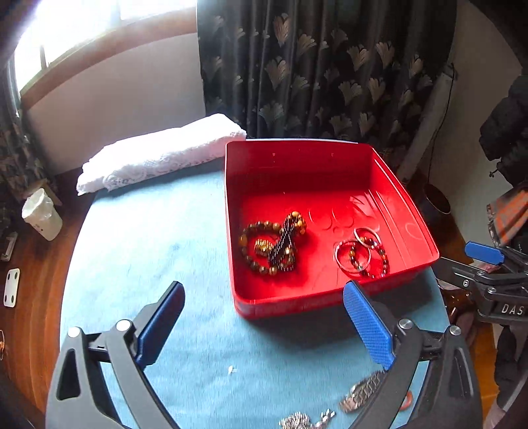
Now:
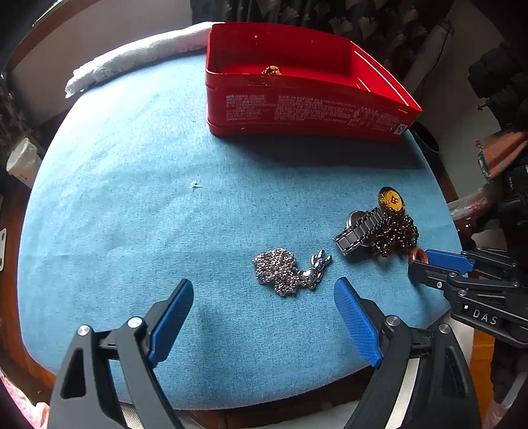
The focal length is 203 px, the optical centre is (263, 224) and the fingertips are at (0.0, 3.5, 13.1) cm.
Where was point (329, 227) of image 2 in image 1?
[337, 393]
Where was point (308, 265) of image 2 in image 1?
[318, 419]
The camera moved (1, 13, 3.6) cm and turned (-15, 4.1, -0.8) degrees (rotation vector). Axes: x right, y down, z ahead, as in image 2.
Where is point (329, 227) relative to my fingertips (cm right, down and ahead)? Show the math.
Same point in image 1: (337, 393)
Lens distortion: too large to triangulate
Estimated depth ≈ 15.6 cm
Right of the camera = (x − centre x) × depth / focal length = (329 − 263) × 15.6 / 203 = 5.1 cm
Down from the camera = (y − centre y) × depth / focal length = (227 − 224) × 15.6 / 203 = 0.2 cm
From the fingertips = (right, down, depth) − fingertips = (5.1, 0.2, 15.6) − (0.0, 3.5, 13.1) = (5.1, -3.3, 2.5) cm
Would closing now pinch that exact spot? no
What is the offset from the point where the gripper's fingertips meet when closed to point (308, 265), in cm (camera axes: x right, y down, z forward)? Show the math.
Same point in image 1: (318, 419)
Lens distortion: too large to triangulate
Estimated depth ≈ 14.2 cm
Right of the camera ≈ 3.3 cm
Down from the camera ≈ 3.0 cm
From the fingertips = (right, down, depth) − fingertips = (3.3, 3.0, 14.2) − (0.0, 3.5, 13.1) = (3.3, -0.5, 1.1) cm
Would closing now pinch that exact spot? maybe
